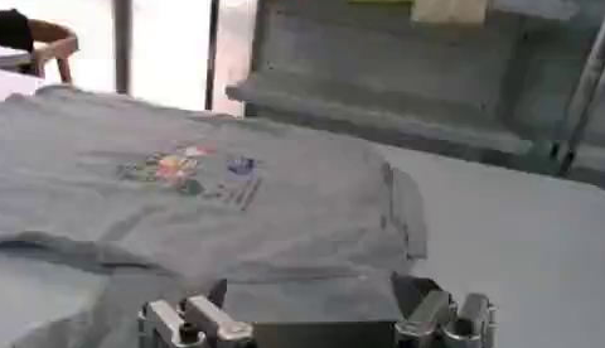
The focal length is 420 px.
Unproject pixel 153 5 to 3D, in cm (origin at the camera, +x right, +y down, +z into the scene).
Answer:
(-65.1, -73.1, 185.7)

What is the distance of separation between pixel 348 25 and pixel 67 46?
106.5 cm

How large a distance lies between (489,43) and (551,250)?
121.9cm

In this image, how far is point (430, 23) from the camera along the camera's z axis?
1.131 meters

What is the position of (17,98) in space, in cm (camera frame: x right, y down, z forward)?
(-41.8, -10.9, 61.3)

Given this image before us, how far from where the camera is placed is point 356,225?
41.1 centimetres

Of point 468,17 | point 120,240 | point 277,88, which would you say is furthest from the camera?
point 277,88

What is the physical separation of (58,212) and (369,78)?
1352 mm

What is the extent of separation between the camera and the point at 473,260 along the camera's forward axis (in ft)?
1.248

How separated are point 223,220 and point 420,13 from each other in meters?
0.941

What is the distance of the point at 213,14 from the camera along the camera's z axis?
111.8 centimetres

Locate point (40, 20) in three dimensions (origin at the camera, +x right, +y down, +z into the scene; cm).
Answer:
(-113.5, -66.2, 183.7)

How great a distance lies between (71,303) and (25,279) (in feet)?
0.136

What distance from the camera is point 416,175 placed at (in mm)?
587

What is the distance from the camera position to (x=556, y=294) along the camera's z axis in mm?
347

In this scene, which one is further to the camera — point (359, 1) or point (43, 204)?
point (359, 1)

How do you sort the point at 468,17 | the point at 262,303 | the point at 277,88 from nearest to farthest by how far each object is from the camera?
the point at 262,303
the point at 468,17
the point at 277,88

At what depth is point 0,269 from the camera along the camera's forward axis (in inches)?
10.77

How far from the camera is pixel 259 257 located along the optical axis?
12.92 inches

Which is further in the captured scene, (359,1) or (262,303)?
(359,1)

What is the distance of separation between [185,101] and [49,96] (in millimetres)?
1330

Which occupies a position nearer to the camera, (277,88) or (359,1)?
(359,1)

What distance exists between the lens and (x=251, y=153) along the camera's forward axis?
0.562 m
